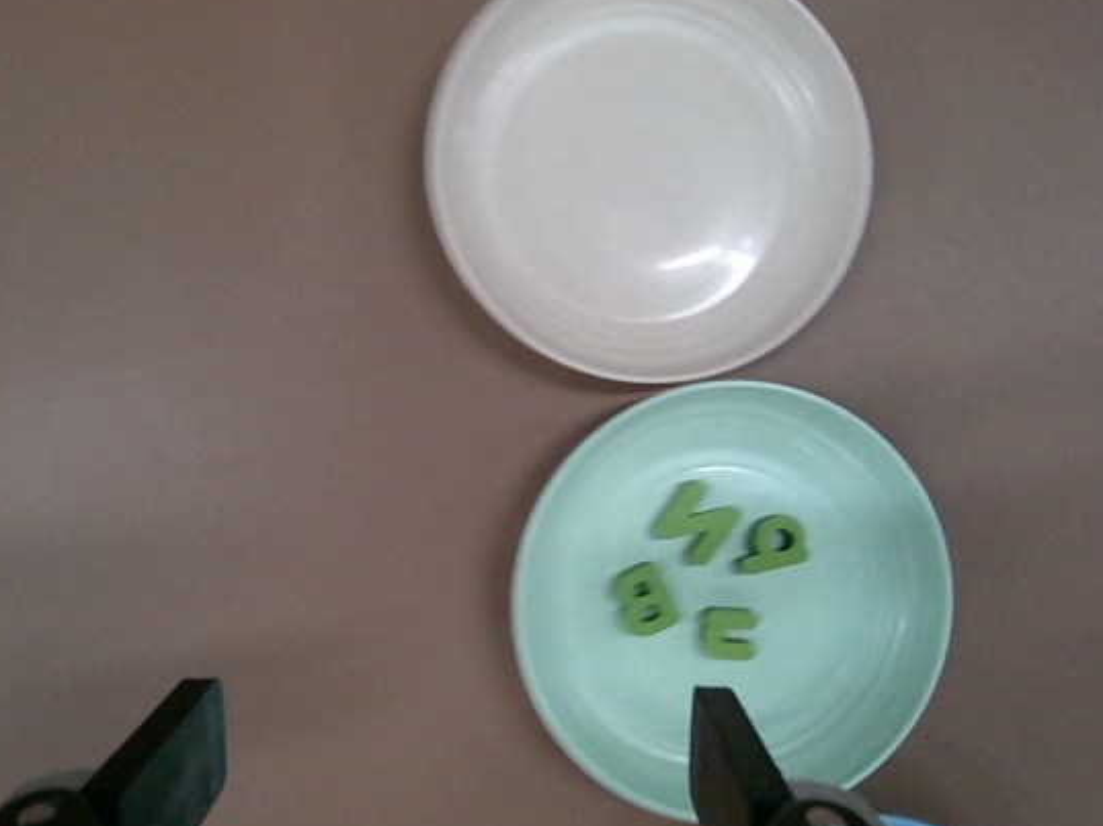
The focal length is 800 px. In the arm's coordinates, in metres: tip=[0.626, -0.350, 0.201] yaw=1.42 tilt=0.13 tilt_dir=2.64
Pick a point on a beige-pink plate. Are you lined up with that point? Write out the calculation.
Beige-pink plate: pixel (648, 160)
Where the gripper would land: (468, 570)
Error right in the picture ≈ 0.087 m
Error up in the picture ≈ 0.190 m
Picture right, in the arm's axes = (cos(yaw), sin(yaw)) = (cos(1.42), sin(1.42)) = (0.150, 0.989)
Picture up, in the arm's axes = (-sin(yaw), cos(yaw)) = (-0.989, 0.150)
Move = error right × picture right + error up × picture up = 0.087 × (0.150, 0.989) + 0.190 × (-0.989, 0.150) = (-0.175, 0.115) m
Target = tip + move = (0.626, -0.350) + (-0.175, 0.115) = (0.451, -0.235) m
Length of the move = √((-0.175)² + 0.115²) = 0.209 m
Lined up (within 0.02 m)? 0.209 ≥ 0.02, so no
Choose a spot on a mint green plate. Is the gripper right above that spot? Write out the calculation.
Mint green plate: pixel (831, 640)
Where the gripper would land: (468, 570)
Error right in the picture ≈ 0.170 m
Error up in the picture ≈ -0.036 m
Picture right, in the arm's axes = (cos(yaw), sin(yaw)) = (cos(1.42), sin(1.42)) = (0.150, 0.989)
Picture up, in the arm's axes = (-sin(yaw), cos(yaw)) = (-0.989, 0.150)
Move = error right × picture right + error up × picture up = 0.170 × (0.150, 0.989) + (-0.036) × (-0.989, 0.150) = (0.061, 0.163) m
Target = tip + move = (0.626, -0.350) + (0.061, 0.163) = (0.687, -0.187) m
Length of the move = √(0.061² + 0.163²) = 0.174 m
Lined up (within 0.02 m)? 0.174 ≥ 0.02, so no
